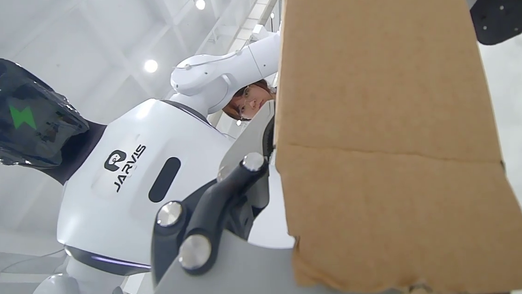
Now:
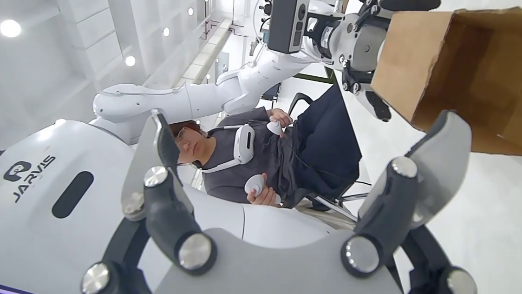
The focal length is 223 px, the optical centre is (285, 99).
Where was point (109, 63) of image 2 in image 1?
[183, 8]
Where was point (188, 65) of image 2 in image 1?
[252, 5]
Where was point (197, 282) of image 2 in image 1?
on the gripper
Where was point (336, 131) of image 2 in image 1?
hidden
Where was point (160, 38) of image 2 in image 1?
out of view
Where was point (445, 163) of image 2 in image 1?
moved
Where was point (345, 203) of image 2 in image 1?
hidden
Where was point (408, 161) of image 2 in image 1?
moved
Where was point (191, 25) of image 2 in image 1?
out of view
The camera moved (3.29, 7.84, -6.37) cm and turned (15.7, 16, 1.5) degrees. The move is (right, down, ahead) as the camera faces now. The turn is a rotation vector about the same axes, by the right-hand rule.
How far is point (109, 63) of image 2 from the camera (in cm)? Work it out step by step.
Same point in image 1: (183, 8)
Lens distortion: small
With the camera's turn undone = (183, 8) rotated by (-15.7, -16, -1.5) degrees = (104, 68)
Shift in x = 104 - 109 = -5 px, too small to triangulate
Depth ≈ 454.6 cm
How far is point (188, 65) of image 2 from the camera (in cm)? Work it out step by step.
Same point in image 1: (252, 5)
Lens distortion: small
With the camera's turn undone = (252, 5) rotated by (-15.7, -16, -1.5) degrees = (187, 68)
Shift in y = 68 - 65 = 3 px, too small to triangulate
Depth ≈ 669.8 cm
